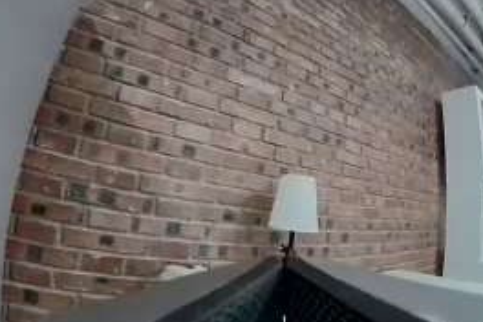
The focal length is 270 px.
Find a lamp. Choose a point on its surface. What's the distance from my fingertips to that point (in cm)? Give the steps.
Where the fingertips would meet: pixel (295, 253), depth ≈ 11.0 cm
Lamp: pixel (295, 209), depth ≈ 80.5 cm
Ahead = object depth - fingertip depth = 80.5 - 11.0 = 69.5 cm
Right of the fingertips ≈ 4.9 cm
Down from the fingertips ≈ 19.4 cm
Total distance = √(ahead² + right² + down²) = √(69.5² + 4.9² + 19.4²) = 72.3 cm
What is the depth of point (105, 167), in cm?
66.1
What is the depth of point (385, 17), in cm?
164.4
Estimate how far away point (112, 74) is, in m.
0.71
